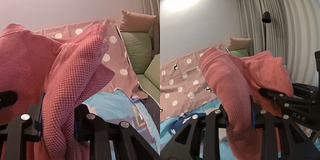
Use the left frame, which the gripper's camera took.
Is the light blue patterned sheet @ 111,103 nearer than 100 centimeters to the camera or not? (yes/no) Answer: yes
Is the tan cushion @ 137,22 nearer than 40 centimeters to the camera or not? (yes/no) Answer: no
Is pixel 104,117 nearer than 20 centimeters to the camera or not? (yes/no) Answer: no
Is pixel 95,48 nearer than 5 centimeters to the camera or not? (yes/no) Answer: no
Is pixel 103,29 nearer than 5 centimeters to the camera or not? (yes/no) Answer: no
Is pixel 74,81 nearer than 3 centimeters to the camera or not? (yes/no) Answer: no
